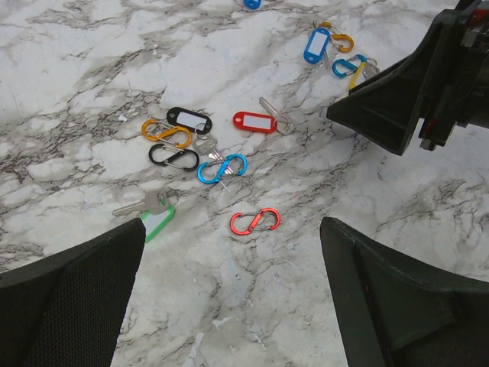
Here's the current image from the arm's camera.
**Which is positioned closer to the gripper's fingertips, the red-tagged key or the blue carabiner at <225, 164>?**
the blue carabiner

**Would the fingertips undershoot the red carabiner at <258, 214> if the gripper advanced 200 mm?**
no

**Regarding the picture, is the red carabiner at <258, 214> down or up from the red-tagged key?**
down

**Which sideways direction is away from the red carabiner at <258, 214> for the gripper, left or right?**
left

